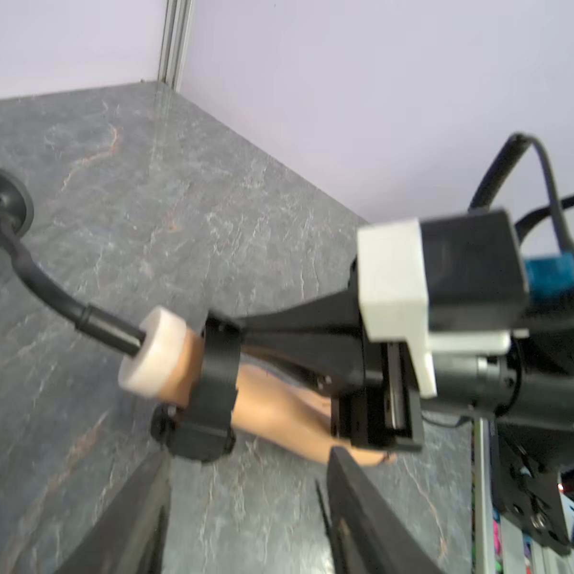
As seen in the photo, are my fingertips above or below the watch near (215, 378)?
below
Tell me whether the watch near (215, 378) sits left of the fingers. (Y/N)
Y
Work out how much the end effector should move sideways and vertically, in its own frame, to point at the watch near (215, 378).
left 1.3 centimeters, down 2.5 centimeters
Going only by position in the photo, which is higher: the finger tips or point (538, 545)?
the finger tips
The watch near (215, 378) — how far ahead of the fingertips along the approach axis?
approx. 6.2 centimeters
